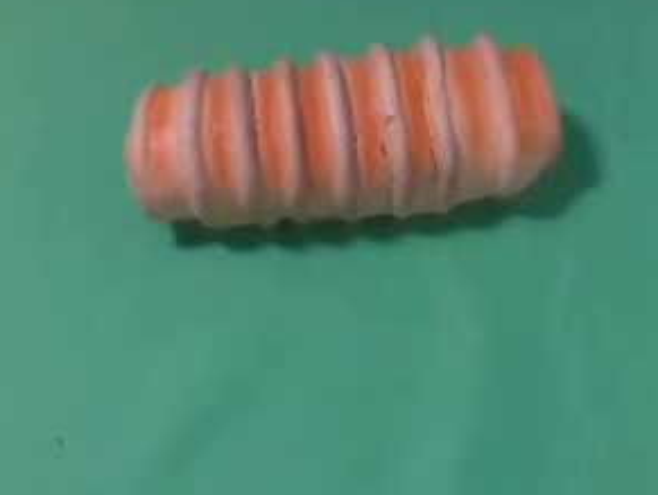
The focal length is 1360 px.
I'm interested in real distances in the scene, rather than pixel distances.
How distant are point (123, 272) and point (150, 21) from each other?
0.461 feet

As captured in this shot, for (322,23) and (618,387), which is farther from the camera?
(322,23)

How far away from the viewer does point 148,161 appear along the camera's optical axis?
44.5 centimetres

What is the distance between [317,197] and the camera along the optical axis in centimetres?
45.0

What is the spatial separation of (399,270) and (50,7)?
0.209m

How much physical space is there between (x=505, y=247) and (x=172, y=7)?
19.1 cm

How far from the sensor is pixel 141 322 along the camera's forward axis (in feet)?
1.512

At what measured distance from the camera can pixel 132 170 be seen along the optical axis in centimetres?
45.2

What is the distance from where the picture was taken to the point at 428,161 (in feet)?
1.464

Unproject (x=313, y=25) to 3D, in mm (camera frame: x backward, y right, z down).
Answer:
(-566, -7, -91)

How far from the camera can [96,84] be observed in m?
0.546

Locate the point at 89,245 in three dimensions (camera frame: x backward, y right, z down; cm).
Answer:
(-48.6, -8.5, -0.1)

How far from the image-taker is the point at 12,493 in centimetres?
41.6

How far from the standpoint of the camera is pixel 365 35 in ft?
1.836

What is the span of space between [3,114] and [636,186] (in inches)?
9.58

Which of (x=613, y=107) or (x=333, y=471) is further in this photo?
(x=613, y=107)

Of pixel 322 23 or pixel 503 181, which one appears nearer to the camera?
pixel 503 181

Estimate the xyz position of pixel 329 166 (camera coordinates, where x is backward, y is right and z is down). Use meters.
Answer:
(-0.440, 0.000, -0.026)

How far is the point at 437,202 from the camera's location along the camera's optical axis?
46.3cm

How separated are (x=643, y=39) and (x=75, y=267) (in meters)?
0.243

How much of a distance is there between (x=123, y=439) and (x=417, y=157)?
13.1cm
